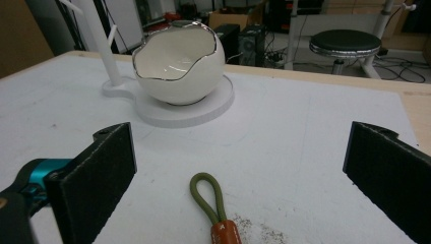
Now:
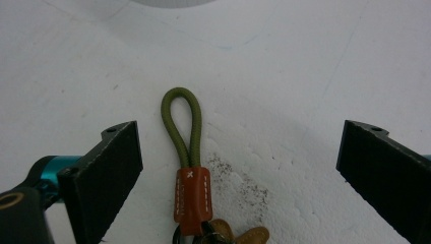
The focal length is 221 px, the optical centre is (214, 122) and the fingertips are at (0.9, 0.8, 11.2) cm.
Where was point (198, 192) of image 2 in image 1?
[230, 238]
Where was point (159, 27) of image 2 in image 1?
[178, 140]
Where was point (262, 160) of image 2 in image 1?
[272, 212]
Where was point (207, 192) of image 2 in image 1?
[238, 238]
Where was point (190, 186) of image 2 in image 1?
[224, 234]
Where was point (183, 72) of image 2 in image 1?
[201, 164]
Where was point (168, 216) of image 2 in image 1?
out of view
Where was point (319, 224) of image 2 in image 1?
out of view
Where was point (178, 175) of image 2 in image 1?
[212, 231]
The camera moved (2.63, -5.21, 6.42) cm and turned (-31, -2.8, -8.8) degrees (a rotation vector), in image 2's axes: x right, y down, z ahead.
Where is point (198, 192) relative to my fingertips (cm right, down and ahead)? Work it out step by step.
In image 1: (230, 238)
Lens distortion: small
Corrected for the turn = (230, 238) rotated by (31, 2.8, 8.8) degrees = (231, 111)
Disparity in y = 111 - 192 = -81 px
Pixels from centre = 111 - 122 = -11 px
Depth = (focal length × move down - pixels from centre × move ahead) / disparity = (221 × (-5.21) - (-11) × 6.42) / (-81) = (-1151.41 - (-70.62)) / (-81) = -1080.79 / (-81) = 13.3 cm
Right of the camera = (x - centre x) × depth / focal length = (198 - 214) × 13.3 / 221 = -1.0 cm
Down from the camera = (y - centre y) × depth / focal length = (192 - 122) × 13.3 / 221 = 4.2 cm
From the fingertips = (right, down, depth) - fingertips = (-1.0, 4.2, 13.3) - (0.9, 0.8, 11.2) = (-1.9, 3.4, 2.1) cm
Would closing now pinch that exact spot? no
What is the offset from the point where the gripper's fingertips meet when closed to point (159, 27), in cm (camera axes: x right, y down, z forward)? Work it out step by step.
In image 1: (178, 140)
Lens distortion: small
Corrected for the turn = (178, 140) rotated by (31, 2.8, 8.8) degrees = (193, 7)
Disparity in x = 193 - 159 = 34 px
Pixels from centre = 193 - 214 = -21 px
Depth = (focal length × move right - pixels from centre × move ahead) / disparity = (221 × 2.63 - (-21) × 6.42) / 34 = (581.23 - (-134.82)) / 34 = 716.05 / 34 = 21.1 cm
Right of the camera = (x - centre x) × depth / focal length = (159 - 214) × 21.1 / 221 = -5.3 cm
Down from the camera = (y - centre y) × depth / focal length = (27 - 122) × 21.1 / 221 = -9.1 cm
From the fingertips = (right, down, depth) - fingertips = (-5.3, -9.1, 21.1) - (0.9, 0.8, 11.2) = (-6.2, -9.9, 9.9) cm
Would closing now pinch that exact spot? no
